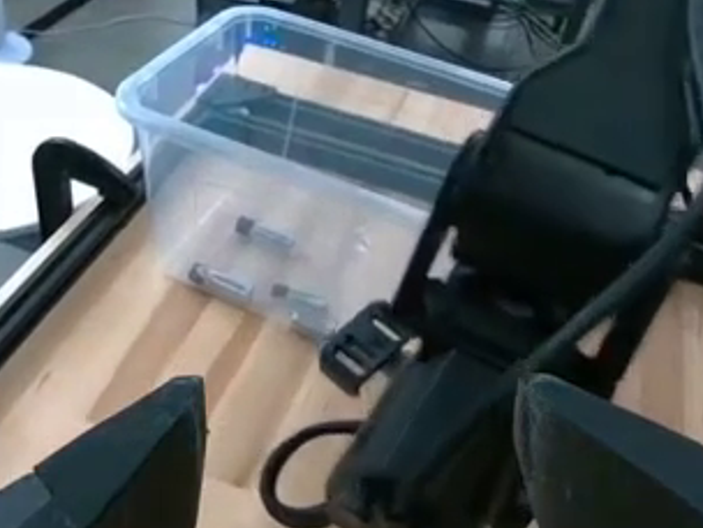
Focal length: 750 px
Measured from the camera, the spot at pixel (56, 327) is 510 millimetres away.
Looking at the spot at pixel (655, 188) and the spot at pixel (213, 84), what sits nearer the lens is the spot at pixel (655, 188).
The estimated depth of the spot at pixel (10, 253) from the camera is 1723 millimetres.
